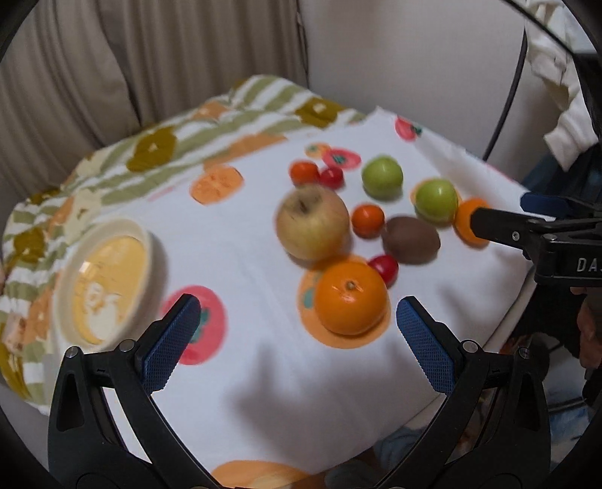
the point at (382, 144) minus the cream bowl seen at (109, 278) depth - 0.144 meters
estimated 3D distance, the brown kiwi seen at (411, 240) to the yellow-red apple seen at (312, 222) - 0.099 meters
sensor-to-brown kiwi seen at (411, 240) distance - 0.205 meters
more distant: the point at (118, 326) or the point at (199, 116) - the point at (199, 116)
